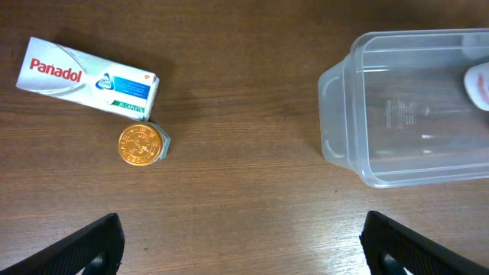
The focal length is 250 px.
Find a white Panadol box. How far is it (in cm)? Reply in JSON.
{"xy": [66, 75], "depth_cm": 24.0}
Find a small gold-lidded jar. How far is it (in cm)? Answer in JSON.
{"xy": [143, 138], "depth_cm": 22.7}
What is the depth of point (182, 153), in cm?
28.4
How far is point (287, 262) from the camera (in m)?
0.302
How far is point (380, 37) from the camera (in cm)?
20.6
